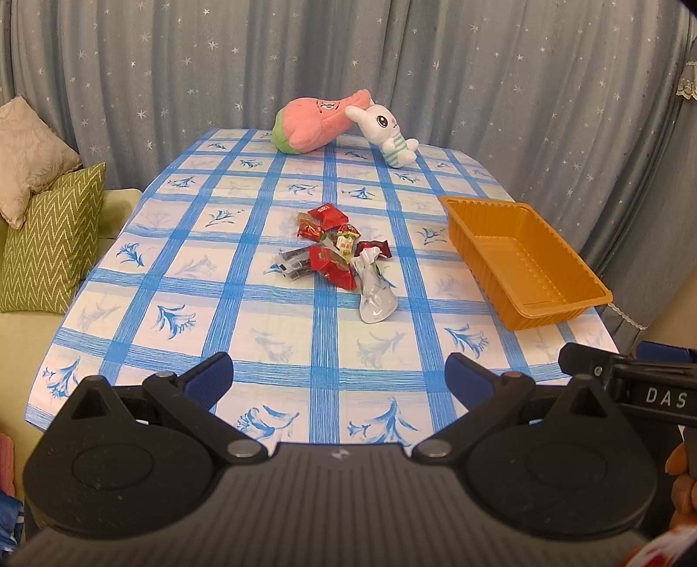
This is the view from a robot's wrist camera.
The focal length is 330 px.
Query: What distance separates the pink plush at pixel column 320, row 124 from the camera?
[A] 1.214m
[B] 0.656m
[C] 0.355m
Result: B
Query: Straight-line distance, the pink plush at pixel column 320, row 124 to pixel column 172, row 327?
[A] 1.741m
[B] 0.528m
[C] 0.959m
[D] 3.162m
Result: B
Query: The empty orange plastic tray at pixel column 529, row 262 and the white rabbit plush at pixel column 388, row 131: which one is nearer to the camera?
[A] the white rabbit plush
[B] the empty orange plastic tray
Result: B
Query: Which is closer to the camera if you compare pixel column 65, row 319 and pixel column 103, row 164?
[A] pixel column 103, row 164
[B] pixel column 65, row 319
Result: B
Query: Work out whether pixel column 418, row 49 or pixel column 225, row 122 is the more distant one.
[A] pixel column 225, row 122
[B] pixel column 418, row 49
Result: A
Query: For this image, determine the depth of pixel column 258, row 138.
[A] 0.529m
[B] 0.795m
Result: B
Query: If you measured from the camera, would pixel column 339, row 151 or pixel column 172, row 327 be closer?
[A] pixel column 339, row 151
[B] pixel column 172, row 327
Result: B
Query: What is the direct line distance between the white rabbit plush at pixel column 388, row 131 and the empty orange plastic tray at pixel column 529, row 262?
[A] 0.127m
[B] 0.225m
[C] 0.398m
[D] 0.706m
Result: C
